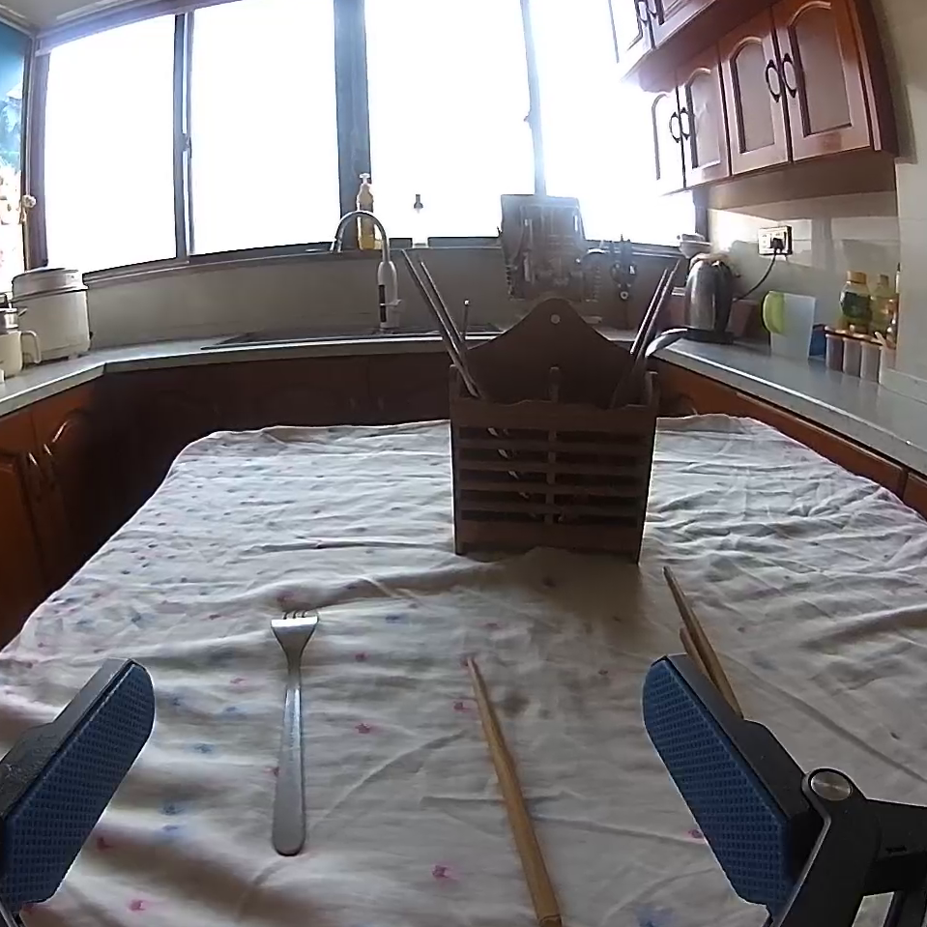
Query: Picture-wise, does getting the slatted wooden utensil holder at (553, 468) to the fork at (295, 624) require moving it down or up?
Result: Down
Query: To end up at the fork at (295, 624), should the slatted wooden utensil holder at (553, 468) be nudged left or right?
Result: Left
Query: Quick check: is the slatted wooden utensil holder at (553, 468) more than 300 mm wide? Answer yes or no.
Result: No
